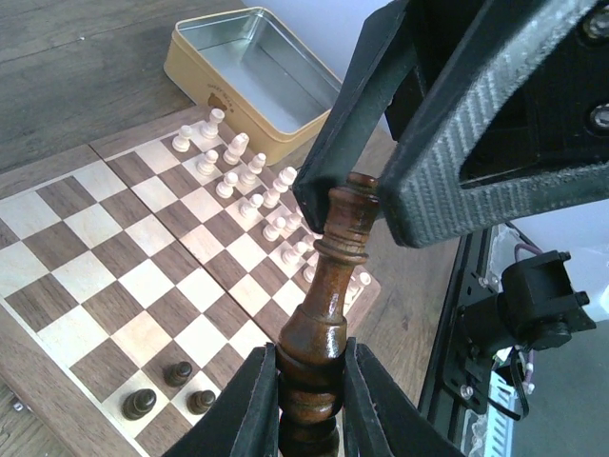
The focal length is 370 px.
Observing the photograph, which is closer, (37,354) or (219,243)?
(37,354)

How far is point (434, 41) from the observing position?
0.115 m

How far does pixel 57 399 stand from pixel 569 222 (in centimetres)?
77.3

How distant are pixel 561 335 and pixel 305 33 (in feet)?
1.961

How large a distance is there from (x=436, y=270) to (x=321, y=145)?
0.472 metres

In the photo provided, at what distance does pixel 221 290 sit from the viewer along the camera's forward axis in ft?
1.037

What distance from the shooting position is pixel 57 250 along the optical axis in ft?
0.875

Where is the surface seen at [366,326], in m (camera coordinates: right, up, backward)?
(0.064, -0.104, -0.411)

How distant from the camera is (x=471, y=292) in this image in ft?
1.699

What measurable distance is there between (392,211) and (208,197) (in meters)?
0.311

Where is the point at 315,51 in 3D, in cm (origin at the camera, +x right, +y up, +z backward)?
(1.3, 32.3, -66.7)

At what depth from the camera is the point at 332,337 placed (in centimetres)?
8.1

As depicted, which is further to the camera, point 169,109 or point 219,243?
point 169,109

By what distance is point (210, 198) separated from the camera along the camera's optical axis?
0.358 m

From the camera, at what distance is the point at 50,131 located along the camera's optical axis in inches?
13.24

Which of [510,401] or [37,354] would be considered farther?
[510,401]

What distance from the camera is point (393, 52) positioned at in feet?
0.333
